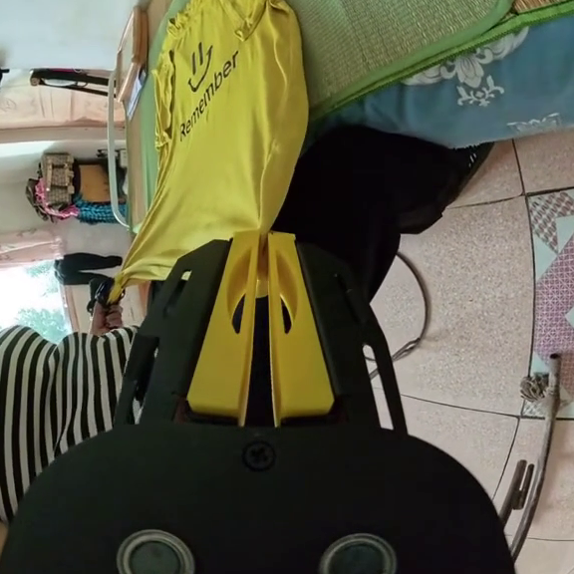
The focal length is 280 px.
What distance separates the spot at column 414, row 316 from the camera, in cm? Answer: 92.0 cm.
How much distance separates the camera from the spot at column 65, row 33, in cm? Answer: 69.9 cm.
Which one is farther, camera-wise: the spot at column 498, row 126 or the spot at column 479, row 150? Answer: The spot at column 479, row 150.
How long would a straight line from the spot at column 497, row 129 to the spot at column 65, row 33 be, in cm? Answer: 176.1 cm.
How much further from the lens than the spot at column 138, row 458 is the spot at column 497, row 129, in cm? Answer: 24.6 cm.
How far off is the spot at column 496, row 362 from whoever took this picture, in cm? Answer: 72.8 cm.
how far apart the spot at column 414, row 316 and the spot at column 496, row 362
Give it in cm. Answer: 32.2 cm.
